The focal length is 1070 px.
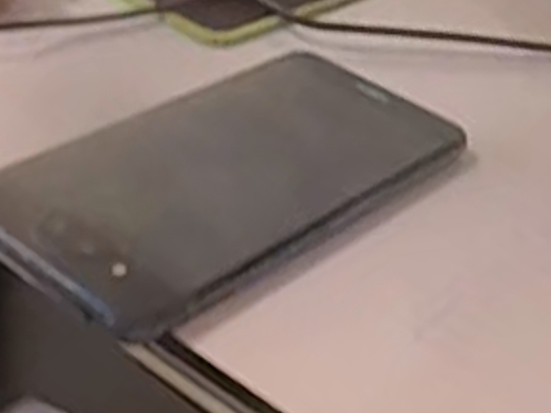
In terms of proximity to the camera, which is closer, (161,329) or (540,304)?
(161,329)

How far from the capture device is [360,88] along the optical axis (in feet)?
1.191

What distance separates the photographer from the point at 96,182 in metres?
0.293

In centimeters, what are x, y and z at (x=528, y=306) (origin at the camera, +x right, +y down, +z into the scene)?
(6.7, 2.7, 28.9)

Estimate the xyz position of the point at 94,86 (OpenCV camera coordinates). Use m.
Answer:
(-0.065, -0.043, 0.378)

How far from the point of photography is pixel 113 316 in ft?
0.823

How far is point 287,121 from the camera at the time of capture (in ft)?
1.095

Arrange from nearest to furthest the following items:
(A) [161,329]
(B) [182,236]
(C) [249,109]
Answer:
(A) [161,329] → (B) [182,236] → (C) [249,109]

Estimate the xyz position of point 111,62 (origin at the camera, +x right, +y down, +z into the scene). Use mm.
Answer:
(-59, -52, 383)

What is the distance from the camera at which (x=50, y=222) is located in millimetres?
275

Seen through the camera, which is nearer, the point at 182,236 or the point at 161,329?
the point at 161,329

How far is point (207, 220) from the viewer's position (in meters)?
0.286

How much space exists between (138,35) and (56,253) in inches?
5.76

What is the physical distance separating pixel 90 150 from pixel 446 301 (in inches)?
4.29

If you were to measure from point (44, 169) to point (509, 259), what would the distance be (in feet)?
0.434

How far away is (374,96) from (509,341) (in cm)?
11.2

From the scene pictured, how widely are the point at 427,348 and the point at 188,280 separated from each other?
62mm

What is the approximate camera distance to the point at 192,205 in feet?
0.956

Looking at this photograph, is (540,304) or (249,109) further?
(249,109)

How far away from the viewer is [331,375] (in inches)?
10.12

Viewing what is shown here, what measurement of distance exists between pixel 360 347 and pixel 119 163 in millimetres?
89

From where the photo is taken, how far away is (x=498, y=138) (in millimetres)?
362

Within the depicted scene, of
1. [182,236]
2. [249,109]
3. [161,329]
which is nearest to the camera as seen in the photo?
[161,329]
